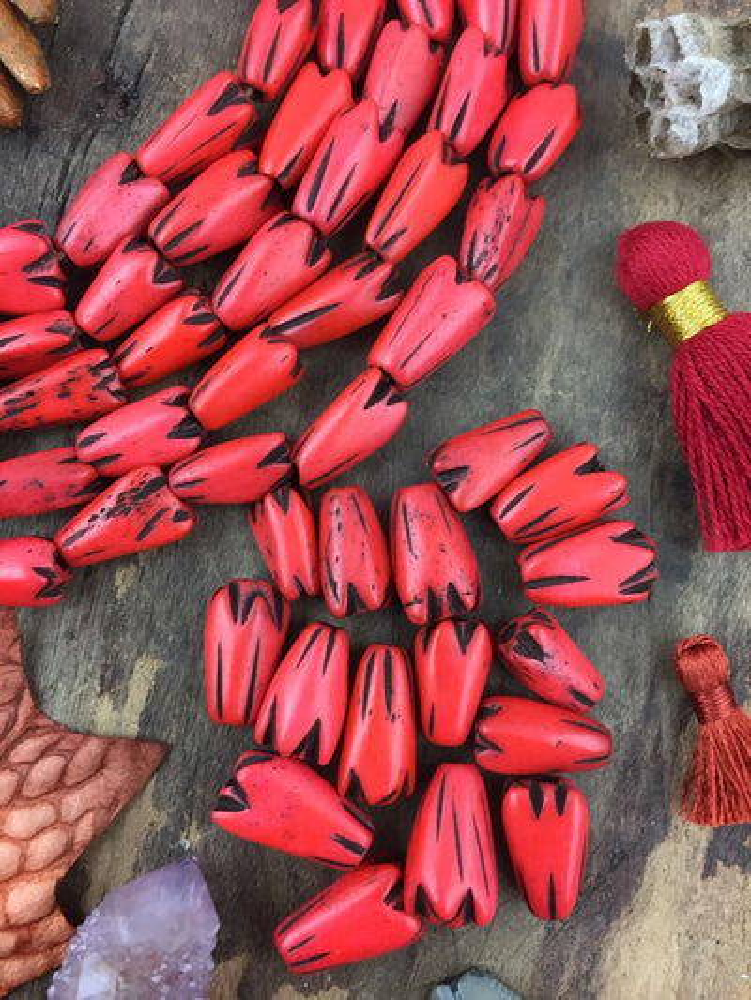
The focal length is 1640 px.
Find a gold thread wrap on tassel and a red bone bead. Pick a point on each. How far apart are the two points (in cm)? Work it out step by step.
Gold thread wrap on tassel: at (688, 312), depth: about 23.6 cm
Red bone bead: at (291, 811), depth: about 23.3 cm
Offset across the image: about 9.1 cm
Depth offset = 23.6 - 23.3 = 0.3 cm
Straight-line distance = sqrt(offset across the image^2 + depth offset^2) = sqrt(9.1^2 + 0.3^2) = 9.1 cm
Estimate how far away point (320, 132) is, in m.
0.239
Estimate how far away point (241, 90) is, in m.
0.239
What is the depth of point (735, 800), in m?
0.238
